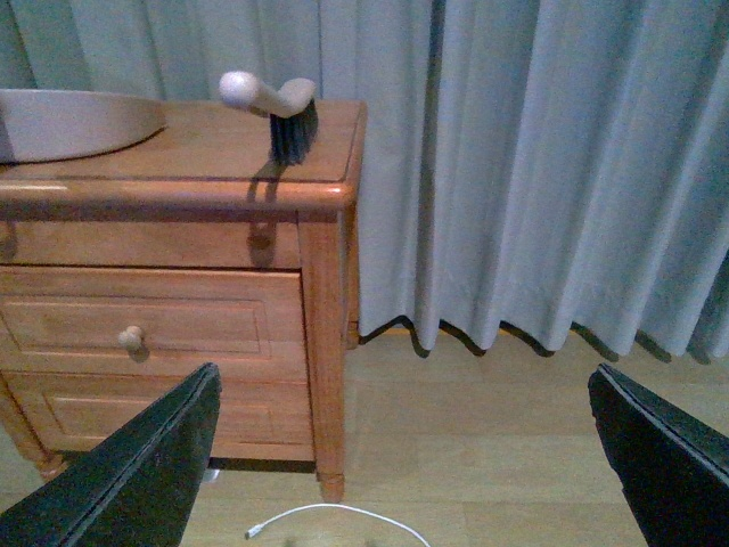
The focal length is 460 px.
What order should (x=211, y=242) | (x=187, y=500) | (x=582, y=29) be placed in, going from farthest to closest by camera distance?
(x=582, y=29) > (x=211, y=242) > (x=187, y=500)

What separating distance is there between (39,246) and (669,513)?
20.13 inches

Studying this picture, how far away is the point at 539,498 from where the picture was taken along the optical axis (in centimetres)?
69.8

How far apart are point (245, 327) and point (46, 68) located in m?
0.598

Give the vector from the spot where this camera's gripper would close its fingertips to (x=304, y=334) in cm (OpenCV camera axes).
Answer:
(-7.2, 3.8, 39.1)

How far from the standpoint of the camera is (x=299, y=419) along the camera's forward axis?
0.568 metres

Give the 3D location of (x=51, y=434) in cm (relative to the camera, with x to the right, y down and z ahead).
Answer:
(-42.2, 21.2, 60.8)

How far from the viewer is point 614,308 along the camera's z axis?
36.60 inches

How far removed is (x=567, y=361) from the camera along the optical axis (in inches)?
38.73

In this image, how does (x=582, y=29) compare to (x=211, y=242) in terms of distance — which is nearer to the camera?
(x=211, y=242)

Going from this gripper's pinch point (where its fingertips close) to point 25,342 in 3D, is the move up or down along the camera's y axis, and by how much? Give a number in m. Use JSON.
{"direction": "down", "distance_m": 0.051}

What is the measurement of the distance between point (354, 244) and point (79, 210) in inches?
16.25

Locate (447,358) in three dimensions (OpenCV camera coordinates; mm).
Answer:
(182, 176, 996)

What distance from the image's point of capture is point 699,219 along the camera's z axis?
815 mm

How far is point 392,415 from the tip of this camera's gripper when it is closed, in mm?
787

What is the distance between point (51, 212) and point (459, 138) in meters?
0.572

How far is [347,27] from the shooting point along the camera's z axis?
27.14 inches

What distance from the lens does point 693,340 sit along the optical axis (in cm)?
100.4

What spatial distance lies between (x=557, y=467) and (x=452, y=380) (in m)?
0.256

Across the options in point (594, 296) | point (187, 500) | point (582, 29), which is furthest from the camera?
point (594, 296)

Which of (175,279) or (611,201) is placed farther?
(611,201)

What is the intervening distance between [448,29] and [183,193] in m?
0.473

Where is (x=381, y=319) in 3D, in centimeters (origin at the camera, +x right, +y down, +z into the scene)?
(3.7, 9.1, 100.0)

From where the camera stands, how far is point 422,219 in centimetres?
84.8

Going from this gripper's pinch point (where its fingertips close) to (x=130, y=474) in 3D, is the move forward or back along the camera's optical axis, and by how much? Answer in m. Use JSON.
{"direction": "back", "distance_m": 0.031}

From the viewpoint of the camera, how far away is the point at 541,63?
2.160 feet

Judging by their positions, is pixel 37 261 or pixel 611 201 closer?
pixel 37 261
